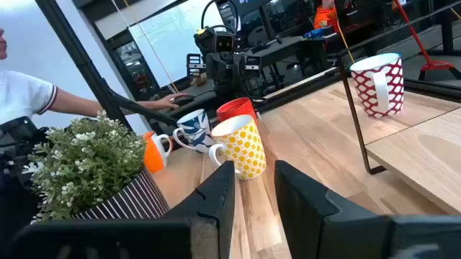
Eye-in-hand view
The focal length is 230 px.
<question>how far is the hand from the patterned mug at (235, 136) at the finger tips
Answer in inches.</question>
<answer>11.8</answer>
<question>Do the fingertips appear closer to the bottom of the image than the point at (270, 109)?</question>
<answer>yes</answer>
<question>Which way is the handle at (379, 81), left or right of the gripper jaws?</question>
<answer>right</answer>
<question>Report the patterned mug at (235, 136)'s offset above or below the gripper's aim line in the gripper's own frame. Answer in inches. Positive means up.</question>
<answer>-3.9</answer>
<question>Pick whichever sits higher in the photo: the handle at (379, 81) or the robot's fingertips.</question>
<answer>the handle at (379, 81)</answer>
